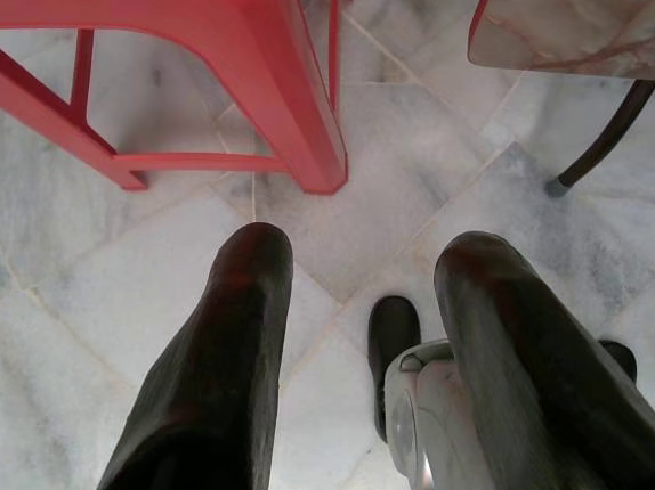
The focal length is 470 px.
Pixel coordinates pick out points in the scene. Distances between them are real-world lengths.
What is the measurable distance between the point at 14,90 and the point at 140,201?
0.291m

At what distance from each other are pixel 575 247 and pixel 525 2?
1.414ft

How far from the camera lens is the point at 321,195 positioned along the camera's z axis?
2.174ft

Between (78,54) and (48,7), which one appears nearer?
(48,7)

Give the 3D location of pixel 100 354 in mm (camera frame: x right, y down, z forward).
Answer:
(-330, 160, 675)

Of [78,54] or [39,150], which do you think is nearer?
[78,54]

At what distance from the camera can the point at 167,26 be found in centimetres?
25.6

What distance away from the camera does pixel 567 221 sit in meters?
0.643

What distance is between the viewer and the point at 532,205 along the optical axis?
0.647 m

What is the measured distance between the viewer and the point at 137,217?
0.681 meters

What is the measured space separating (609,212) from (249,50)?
57.2 centimetres

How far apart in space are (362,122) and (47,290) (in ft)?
1.732

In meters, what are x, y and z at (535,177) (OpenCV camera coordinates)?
(0.295, -0.096, 0.649)

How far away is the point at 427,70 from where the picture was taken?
2.186ft

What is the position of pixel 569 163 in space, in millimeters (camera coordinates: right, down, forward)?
(344, -116, 647)

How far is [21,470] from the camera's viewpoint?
0.676m

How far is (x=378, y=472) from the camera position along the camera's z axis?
2.079ft

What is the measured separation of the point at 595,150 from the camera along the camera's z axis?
0.546 meters

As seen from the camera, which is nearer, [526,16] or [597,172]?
[526,16]

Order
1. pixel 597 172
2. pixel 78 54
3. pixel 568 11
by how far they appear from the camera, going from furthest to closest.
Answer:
pixel 597 172
pixel 78 54
pixel 568 11

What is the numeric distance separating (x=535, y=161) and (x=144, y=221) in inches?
22.60

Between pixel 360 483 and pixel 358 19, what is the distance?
0.665 m

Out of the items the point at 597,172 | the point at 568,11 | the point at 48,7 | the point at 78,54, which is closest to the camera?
the point at 48,7
